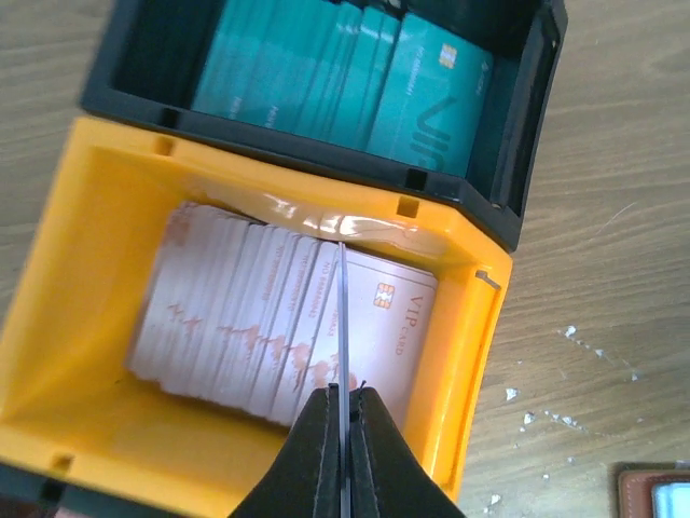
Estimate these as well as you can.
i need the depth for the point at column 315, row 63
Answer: ~8.4 in.
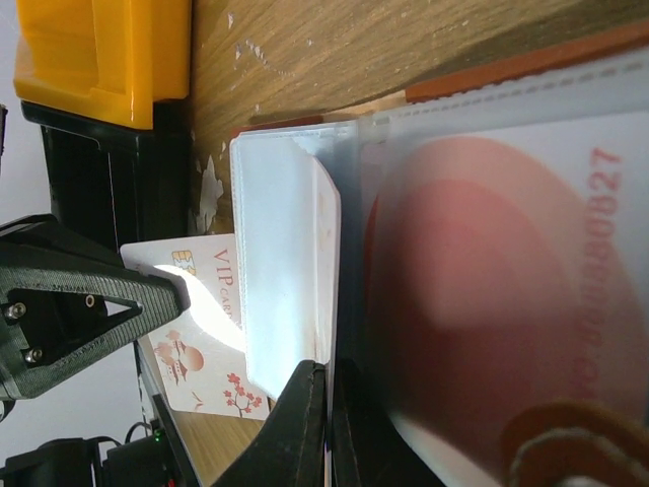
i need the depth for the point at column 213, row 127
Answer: ~7.7 in.
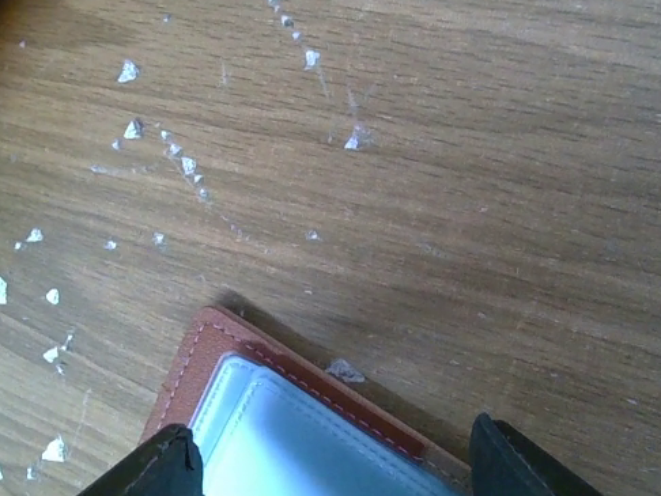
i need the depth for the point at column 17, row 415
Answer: ~5.8 in.
